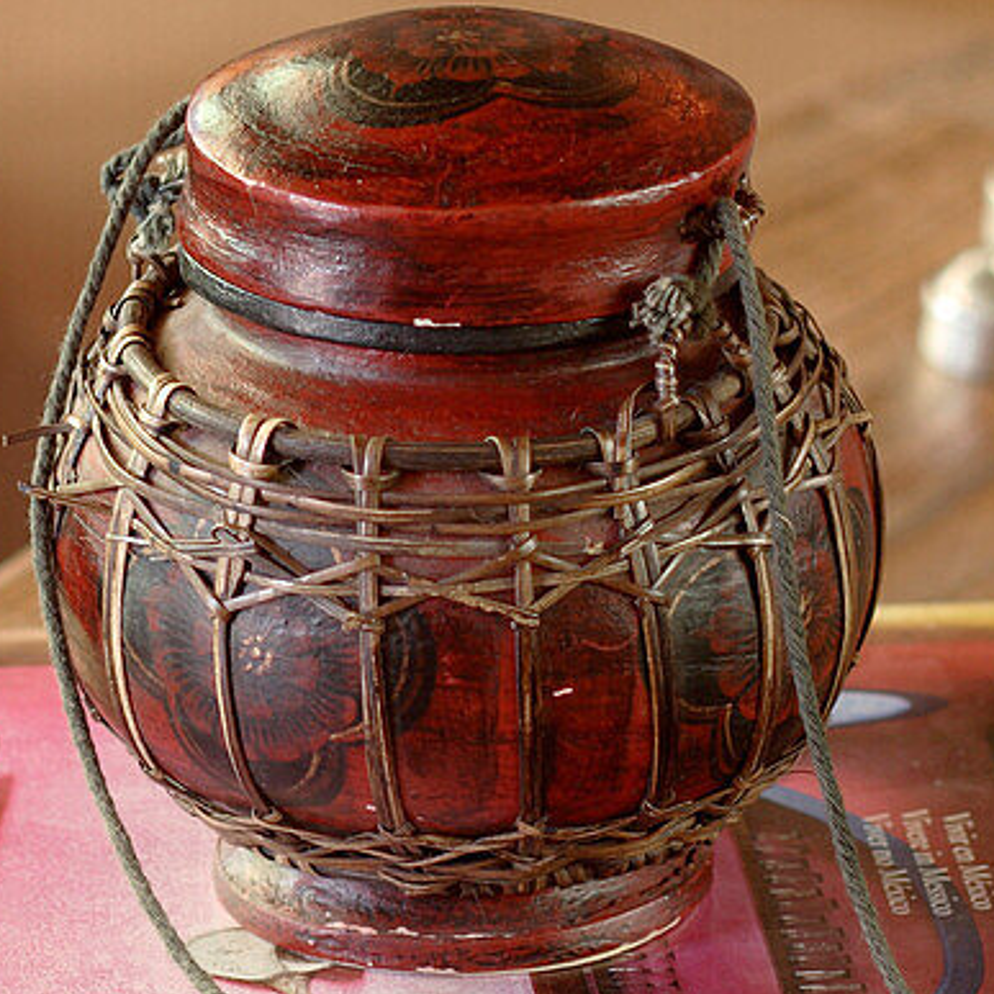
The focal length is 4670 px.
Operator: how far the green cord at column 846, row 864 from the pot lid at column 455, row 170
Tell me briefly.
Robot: Approximately 0.157 m.
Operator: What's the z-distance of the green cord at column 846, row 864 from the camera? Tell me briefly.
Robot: About 0.915 m.
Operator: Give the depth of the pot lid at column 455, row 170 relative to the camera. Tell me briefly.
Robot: Close to 0.885 m.
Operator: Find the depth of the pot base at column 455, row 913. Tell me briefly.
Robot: Its depth is about 0.967 m.
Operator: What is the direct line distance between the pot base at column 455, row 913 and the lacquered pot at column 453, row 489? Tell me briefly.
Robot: My estimate is 0.107 m.
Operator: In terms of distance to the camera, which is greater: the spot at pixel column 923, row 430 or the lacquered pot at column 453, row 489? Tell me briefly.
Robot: The more distant is the spot at pixel column 923, row 430.
